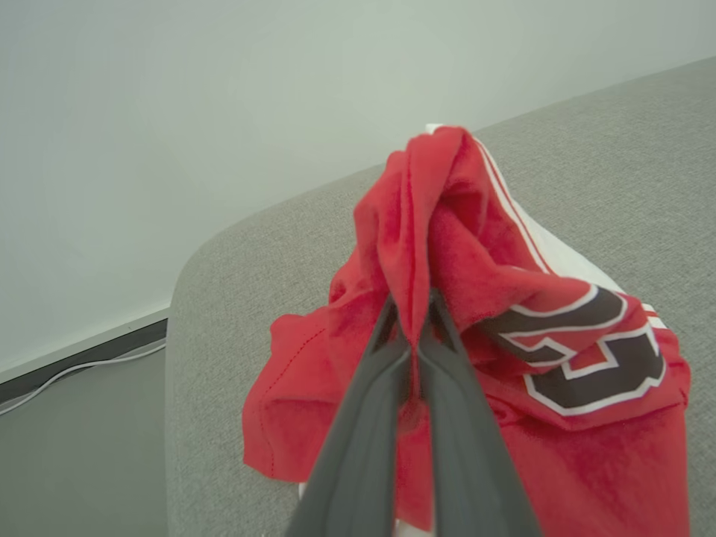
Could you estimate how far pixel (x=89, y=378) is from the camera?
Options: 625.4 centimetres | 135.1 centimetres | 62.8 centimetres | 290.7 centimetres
62.8 centimetres
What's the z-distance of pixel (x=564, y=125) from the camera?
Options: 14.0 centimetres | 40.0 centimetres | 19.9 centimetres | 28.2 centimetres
28.2 centimetres
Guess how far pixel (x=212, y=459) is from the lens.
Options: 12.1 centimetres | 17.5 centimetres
17.5 centimetres
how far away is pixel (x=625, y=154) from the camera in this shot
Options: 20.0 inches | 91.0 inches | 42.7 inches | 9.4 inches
9.4 inches
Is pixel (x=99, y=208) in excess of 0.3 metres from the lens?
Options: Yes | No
Yes
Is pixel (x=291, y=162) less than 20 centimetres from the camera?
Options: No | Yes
No
